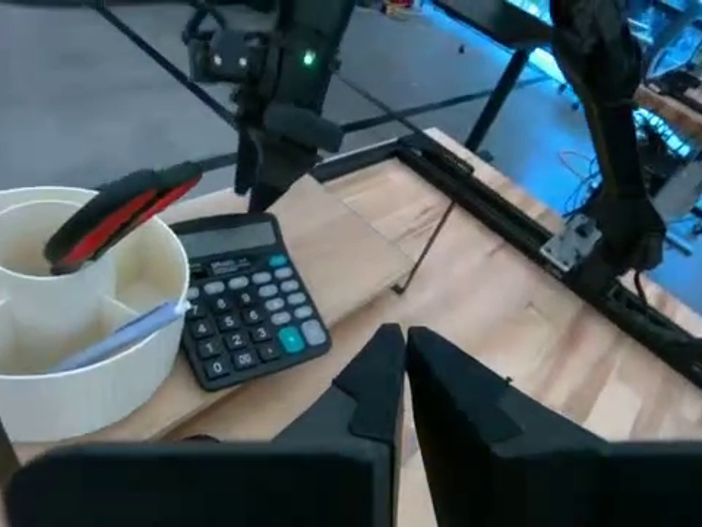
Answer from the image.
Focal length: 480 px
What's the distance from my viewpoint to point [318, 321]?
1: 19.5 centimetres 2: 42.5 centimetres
2

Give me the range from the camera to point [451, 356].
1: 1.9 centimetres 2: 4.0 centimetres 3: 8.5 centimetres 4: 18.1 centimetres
3

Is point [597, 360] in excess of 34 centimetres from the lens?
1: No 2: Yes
2

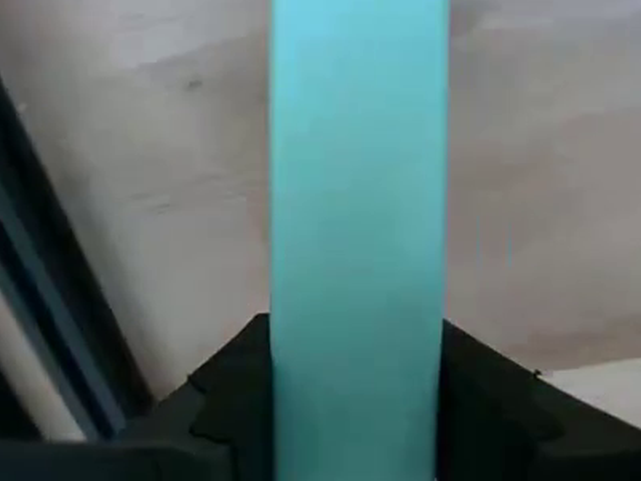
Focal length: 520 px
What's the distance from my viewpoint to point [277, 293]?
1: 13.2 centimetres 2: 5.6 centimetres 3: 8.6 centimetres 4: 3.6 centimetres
3

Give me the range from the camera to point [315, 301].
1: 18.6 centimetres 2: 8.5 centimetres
2

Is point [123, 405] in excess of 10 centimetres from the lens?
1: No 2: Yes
2

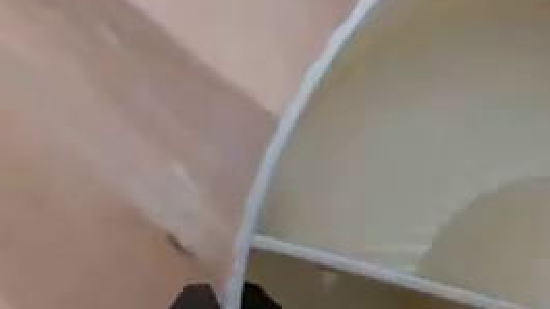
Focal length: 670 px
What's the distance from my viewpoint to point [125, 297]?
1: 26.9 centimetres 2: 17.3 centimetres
2

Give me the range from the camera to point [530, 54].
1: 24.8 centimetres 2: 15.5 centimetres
2

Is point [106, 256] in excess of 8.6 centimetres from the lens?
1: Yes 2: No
1

